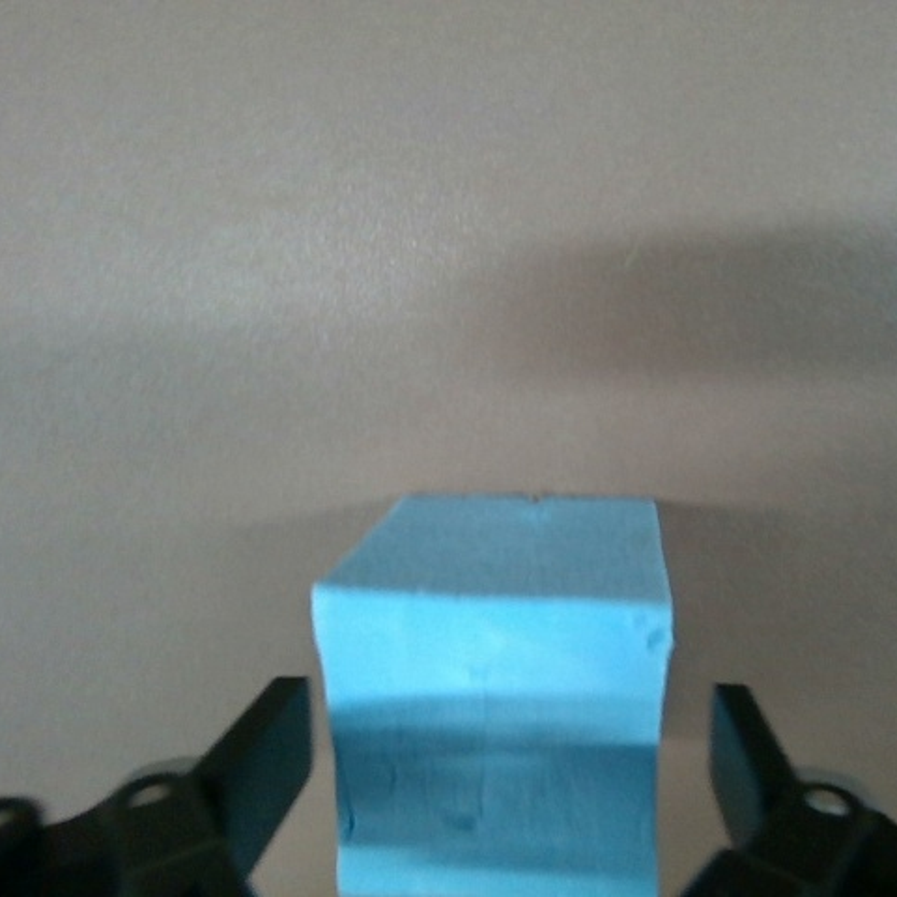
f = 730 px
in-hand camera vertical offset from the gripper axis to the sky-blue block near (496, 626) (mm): up by 42
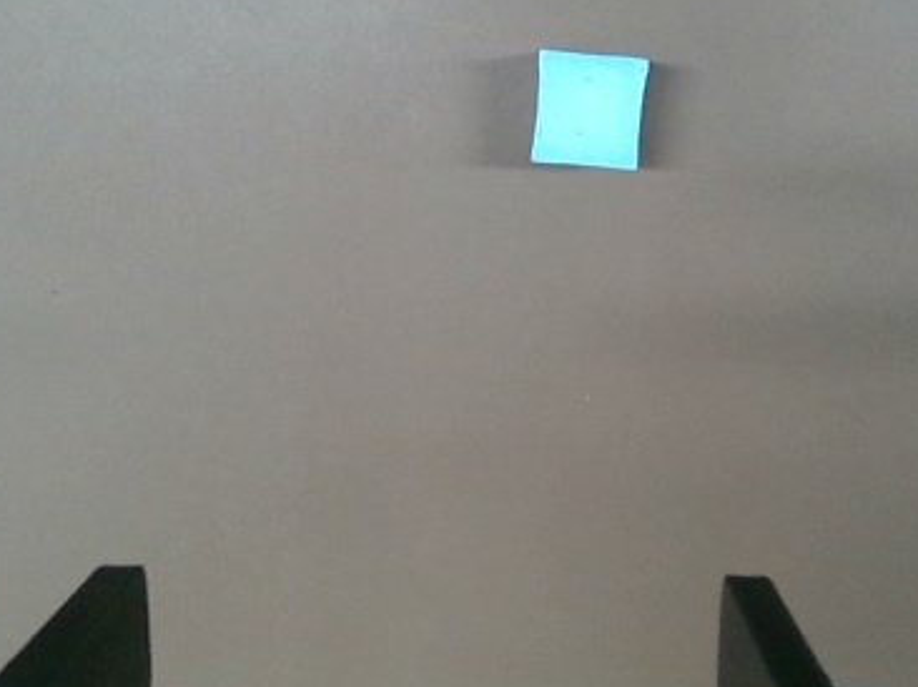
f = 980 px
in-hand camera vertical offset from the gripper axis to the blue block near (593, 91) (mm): up by 125
